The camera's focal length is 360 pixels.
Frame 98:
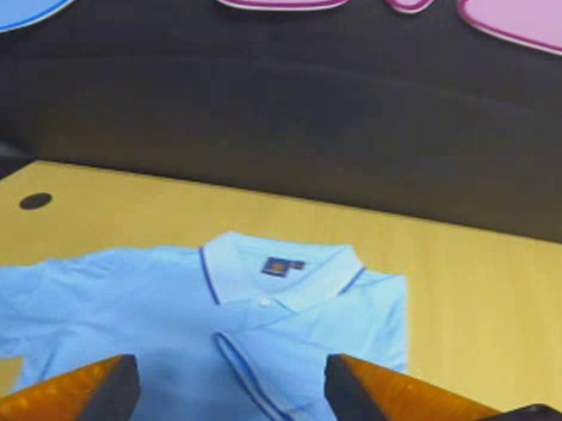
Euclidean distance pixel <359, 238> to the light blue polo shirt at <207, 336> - 0.26 m
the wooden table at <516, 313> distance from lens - 0.37 m
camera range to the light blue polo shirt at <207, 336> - 0.32 m
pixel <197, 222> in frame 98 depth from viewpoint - 0.46 m
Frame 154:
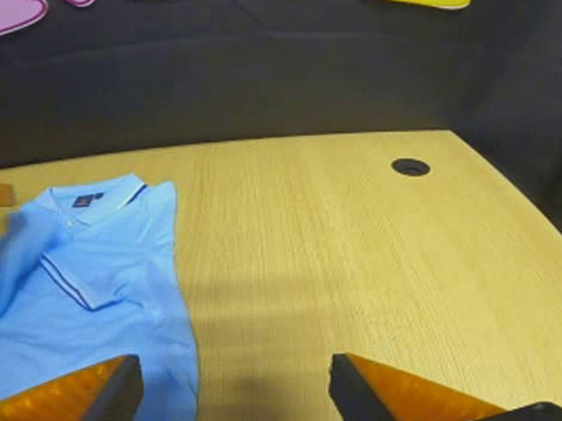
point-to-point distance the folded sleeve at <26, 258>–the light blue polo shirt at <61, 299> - 0.10 m
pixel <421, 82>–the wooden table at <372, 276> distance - 0.40 m
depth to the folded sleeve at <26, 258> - 0.36 m
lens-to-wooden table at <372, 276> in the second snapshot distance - 0.36 m
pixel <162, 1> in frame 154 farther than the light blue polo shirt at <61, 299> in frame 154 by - 0.05 m
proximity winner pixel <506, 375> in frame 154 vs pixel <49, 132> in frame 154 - pixel <506, 375> in frame 154
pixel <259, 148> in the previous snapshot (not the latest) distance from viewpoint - 0.47 m
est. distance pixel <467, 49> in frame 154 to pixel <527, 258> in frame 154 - 0.38 m
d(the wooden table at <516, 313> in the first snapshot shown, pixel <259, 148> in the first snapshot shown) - 0.43 m
